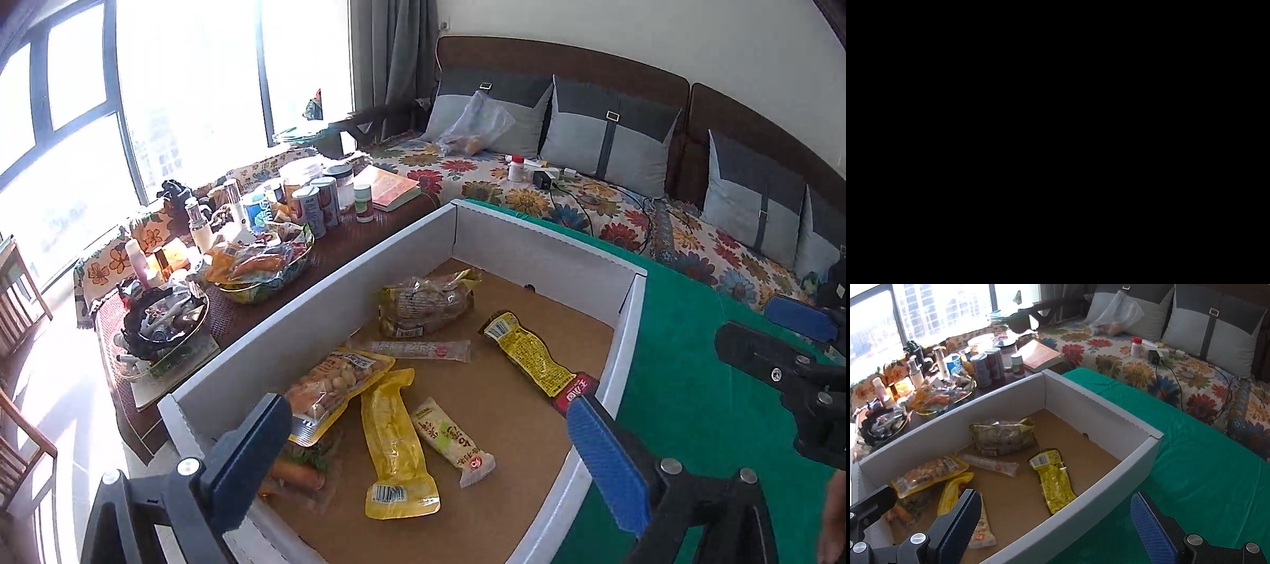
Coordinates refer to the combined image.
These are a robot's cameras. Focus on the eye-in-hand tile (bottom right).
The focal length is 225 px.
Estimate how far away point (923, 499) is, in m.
0.375
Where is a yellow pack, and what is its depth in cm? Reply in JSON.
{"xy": [1054, 484], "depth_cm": 39.0}
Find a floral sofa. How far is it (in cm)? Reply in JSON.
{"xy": [1183, 377], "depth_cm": 84.3}
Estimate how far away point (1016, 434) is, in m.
0.444
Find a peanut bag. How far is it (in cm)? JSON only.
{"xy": [929, 473], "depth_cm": 37.6}
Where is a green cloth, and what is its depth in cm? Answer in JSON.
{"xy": [1195, 519], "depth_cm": 31.6}
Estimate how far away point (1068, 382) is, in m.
0.479
